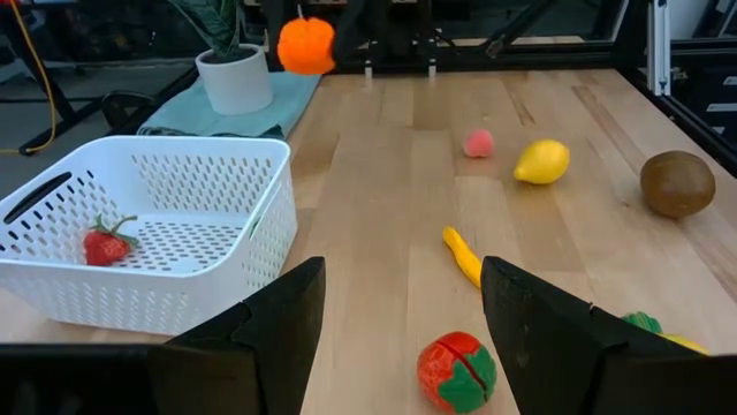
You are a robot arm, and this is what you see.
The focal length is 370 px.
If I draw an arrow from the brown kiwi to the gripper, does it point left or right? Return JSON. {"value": "left"}
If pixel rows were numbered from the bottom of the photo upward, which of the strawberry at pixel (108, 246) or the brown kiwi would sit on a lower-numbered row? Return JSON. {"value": "the strawberry"}
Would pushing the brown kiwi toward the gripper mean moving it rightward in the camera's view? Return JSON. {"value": "no"}
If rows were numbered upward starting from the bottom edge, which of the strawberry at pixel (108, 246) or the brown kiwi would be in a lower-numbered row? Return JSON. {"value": "the strawberry"}
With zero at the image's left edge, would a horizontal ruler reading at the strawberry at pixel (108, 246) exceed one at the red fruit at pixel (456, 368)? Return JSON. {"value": "no"}
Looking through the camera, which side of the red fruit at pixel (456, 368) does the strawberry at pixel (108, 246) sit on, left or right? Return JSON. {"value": "left"}
